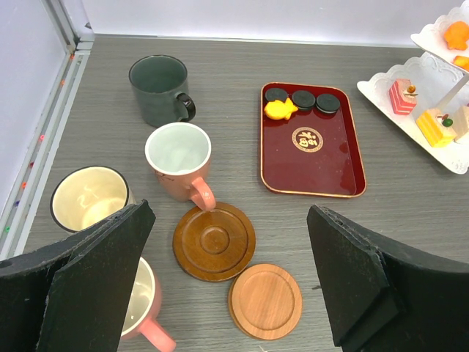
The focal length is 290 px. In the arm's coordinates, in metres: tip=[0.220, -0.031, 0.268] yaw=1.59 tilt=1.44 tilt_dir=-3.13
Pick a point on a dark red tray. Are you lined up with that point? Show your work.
Dark red tray: at (330, 171)
Spot straight below the gripper: (219, 298)
Offset right in the image: about 0.179 m
Offset up in the image: about 0.194 m
Image right, in the arm's axes = (cos(yaw), sin(yaw)) = (cos(1.59), sin(1.59)) = (-0.019, 1.000)
Image up, in the arm's axes = (-sin(yaw), cos(yaw)) = (-1.000, -0.019)
Move = offset right * image right + offset up * image up = 0.179 * (-0.019, 1.000) + 0.194 * (-1.000, -0.019) = (-0.197, 0.175) m
Goal = tip + move = (0.220, -0.031) + (-0.197, 0.175) = (0.023, 0.144) m
Length of the move = sqrt((-0.197)^2 + 0.175^2) = 0.264 m
Lined up (within 0.02 m)? 0.264 >= 0.02, so no
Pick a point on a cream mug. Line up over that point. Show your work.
Cream mug: at (93, 192)
Spot straight below the gripper: (219, 298)
Offset right in the image: about -0.169 m
Offset up in the image: about 0.121 m
Image right, in the arm's axes = (cos(yaw), sin(yaw)) = (cos(1.59), sin(1.59)) = (-0.019, 1.000)
Image up, in the arm's axes = (-sin(yaw), cos(yaw)) = (-1.000, -0.019)
Move = offset right * image right + offset up * image up = -0.169 * (-0.019, 1.000) + 0.121 * (-1.000, -0.019) = (-0.118, -0.171) m
Goal = tip + move = (0.220, -0.031) + (-0.118, -0.171) = (0.102, -0.202) m
Length of the move = sqrt((-0.118)^2 + (-0.171)^2) = 0.208 m
Lined up before moving (within 0.02 m)? 0.208 >= 0.02, so no
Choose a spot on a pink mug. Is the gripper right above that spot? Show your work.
Pink mug: at (178, 148)
Spot straight below the gripper: (219, 298)
Offset right in the image: about -0.062 m
Offset up in the image: about 0.187 m
Image right, in the arm's axes = (cos(yaw), sin(yaw)) = (cos(1.59), sin(1.59)) = (-0.019, 1.000)
Image up, in the arm's axes = (-sin(yaw), cos(yaw)) = (-1.000, -0.019)
Move = offset right * image right + offset up * image up = -0.062 * (-0.019, 1.000) + 0.187 * (-1.000, -0.019) = (-0.186, -0.066) m
Goal = tip + move = (0.220, -0.031) + (-0.186, -0.066) = (0.034, -0.097) m
Length of the move = sqrt((-0.186)^2 + (-0.066)^2) = 0.197 m
Lined up (within 0.02 m)? 0.197 >= 0.02, so no
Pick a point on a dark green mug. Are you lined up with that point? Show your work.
Dark green mug: at (157, 76)
Spot straight below the gripper: (219, 298)
Offset right in the image: about -0.113 m
Offset up in the image: about 0.341 m
Image right, in the arm's axes = (cos(yaw), sin(yaw)) = (cos(1.59), sin(1.59)) = (-0.019, 1.000)
Image up, in the arm's axes = (-sin(yaw), cos(yaw)) = (-1.000, -0.019)
Move = offset right * image right + offset up * image up = -0.113 * (-0.019, 1.000) + 0.341 * (-1.000, -0.019) = (-0.339, -0.119) m
Goal = tip + move = (0.220, -0.031) + (-0.339, -0.119) = (-0.119, -0.150) m
Length of the move = sqrt((-0.339)^2 + (-0.119)^2) = 0.359 m
Lined up (within 0.02 m)? 0.359 >= 0.02, so no
